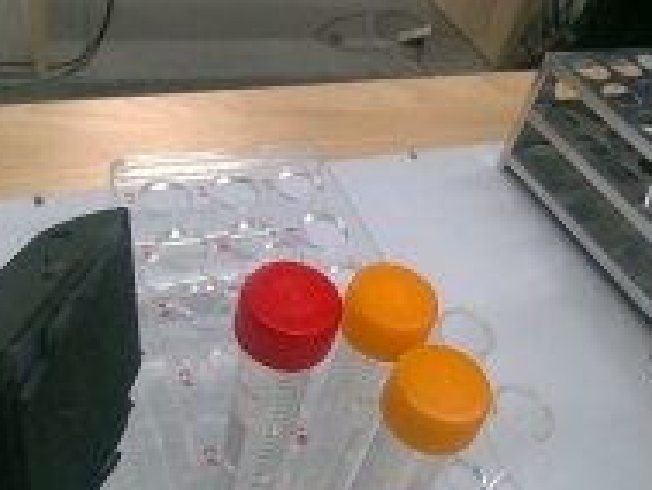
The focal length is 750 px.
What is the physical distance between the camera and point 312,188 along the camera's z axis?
26.8 centimetres

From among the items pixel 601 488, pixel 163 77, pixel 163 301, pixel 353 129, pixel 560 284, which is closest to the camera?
pixel 163 301

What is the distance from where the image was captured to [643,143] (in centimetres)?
34.1

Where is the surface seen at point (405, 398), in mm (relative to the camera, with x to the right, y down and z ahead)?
(16, 30, 148)

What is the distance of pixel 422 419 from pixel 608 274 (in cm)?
26.5

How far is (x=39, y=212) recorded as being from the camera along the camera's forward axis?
1.083ft

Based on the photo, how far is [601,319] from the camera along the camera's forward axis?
356 millimetres

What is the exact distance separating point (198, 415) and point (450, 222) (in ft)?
0.727

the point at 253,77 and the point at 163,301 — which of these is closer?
the point at 163,301

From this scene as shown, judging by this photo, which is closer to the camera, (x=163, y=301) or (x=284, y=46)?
(x=163, y=301)

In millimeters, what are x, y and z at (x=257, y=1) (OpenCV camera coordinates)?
(-189, -665, 2046)

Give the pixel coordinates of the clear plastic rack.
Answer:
[315, 402]

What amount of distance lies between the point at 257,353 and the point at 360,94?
1.213 feet

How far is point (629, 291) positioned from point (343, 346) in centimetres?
23.6

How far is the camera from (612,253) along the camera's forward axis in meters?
0.368

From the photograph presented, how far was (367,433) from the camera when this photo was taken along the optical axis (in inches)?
7.32

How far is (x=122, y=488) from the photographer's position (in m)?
0.248

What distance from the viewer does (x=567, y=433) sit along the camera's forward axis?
30.3 centimetres
